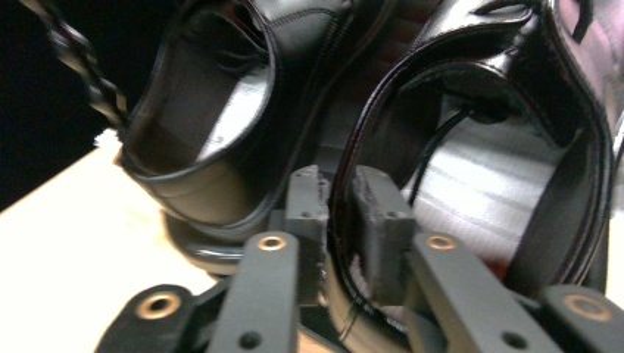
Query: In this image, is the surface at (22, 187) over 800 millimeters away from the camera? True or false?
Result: false
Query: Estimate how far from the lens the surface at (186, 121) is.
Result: 202 millimeters
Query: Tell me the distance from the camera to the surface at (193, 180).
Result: 145 millimeters
